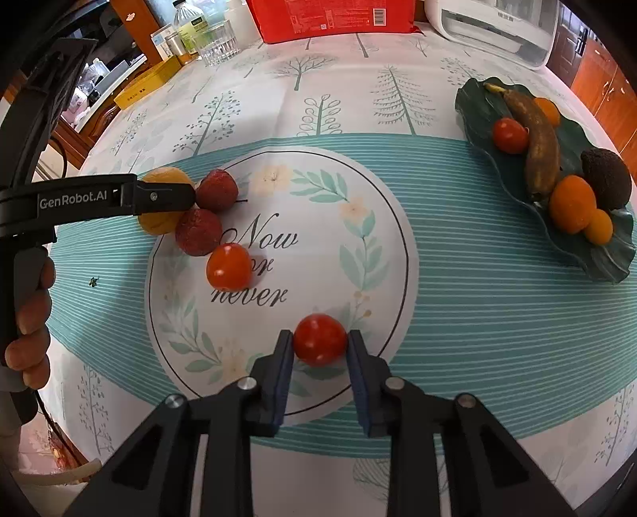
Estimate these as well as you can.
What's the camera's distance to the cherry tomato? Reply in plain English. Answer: In this image, the depth of the cherry tomato is roughly 10.8 cm.
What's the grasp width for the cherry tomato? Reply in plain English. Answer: The cherry tomato measures 2.6 cm across.
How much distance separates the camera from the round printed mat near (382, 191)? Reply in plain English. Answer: The range from the camera to the round printed mat is 15.3 cm.
